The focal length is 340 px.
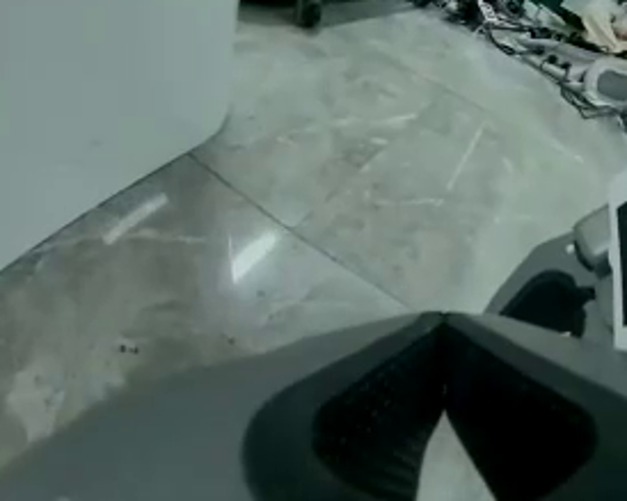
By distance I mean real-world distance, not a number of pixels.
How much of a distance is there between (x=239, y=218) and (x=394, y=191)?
6.20 inches

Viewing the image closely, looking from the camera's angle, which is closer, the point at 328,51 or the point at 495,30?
the point at 328,51

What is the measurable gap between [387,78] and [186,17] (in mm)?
346

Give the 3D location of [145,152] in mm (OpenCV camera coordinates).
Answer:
(-148, -77, 300)

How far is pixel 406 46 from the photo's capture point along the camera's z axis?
586mm

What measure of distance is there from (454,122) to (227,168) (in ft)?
1.067

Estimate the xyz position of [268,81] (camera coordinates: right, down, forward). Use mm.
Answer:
(-69, -217, 436)

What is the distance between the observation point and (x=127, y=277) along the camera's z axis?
0.266 meters

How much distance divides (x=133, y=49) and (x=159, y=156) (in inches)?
4.14

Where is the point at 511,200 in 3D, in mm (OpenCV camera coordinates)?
(238, -54, 373)

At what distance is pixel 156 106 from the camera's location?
0.279m

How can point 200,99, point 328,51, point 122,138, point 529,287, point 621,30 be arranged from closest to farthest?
point 529,287 < point 122,138 < point 200,99 < point 328,51 < point 621,30

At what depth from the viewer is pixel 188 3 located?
9.18 inches

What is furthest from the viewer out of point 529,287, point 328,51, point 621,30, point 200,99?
point 621,30

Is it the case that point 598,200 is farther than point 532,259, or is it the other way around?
point 598,200

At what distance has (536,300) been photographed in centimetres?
18.3

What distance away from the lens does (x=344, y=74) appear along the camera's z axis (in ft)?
1.566

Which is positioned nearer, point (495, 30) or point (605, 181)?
point (605, 181)

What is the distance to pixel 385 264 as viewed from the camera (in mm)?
303

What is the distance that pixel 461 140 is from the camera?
0.428 meters

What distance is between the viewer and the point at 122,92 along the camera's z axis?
245 millimetres

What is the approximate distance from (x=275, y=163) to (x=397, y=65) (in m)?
0.338

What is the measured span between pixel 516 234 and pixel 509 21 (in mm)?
788
